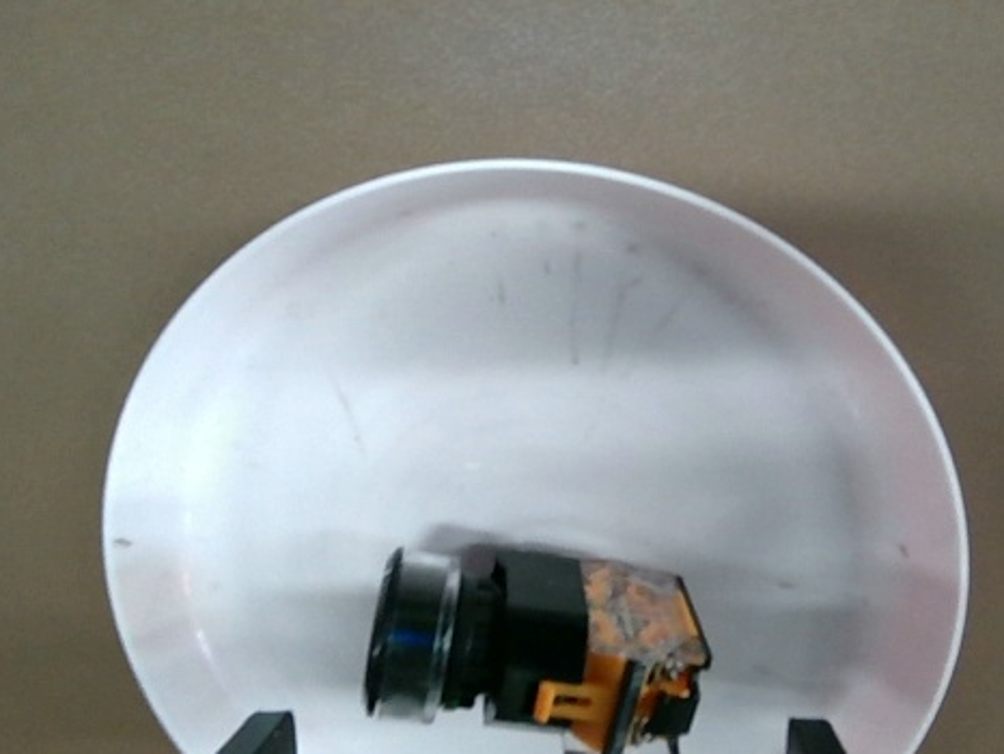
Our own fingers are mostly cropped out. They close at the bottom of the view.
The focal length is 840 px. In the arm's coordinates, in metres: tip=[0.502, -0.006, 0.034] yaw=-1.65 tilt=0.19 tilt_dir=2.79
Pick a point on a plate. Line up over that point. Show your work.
Plate: at (524, 354)
Where the gripper would land: (551, 726)
Offset right in the image ≈ -0.007 m
Offset up in the image ≈ 0.069 m
Image right, in the arm's axes = (cos(yaw), sin(yaw)) = (cos(-1.65), sin(-1.65)) = (-0.079, -0.997)
Image up, in the arm's axes = (-sin(yaw), cos(yaw)) = (0.997, -0.079)
Move = offset right × image right + offset up × image up = -0.007 × (-0.079, -0.997) + 0.069 × (0.997, -0.079) = (0.069, 0.002) m
New position = tip + move = (0.502, -0.006) + (0.069, 0.002) = (0.571, -0.004) m
Length of the move = √(0.069² + 0.002²) = 0.069 m
Lined up before moving (within 0.02 m)? 0.069 ≥ 0.02, so no
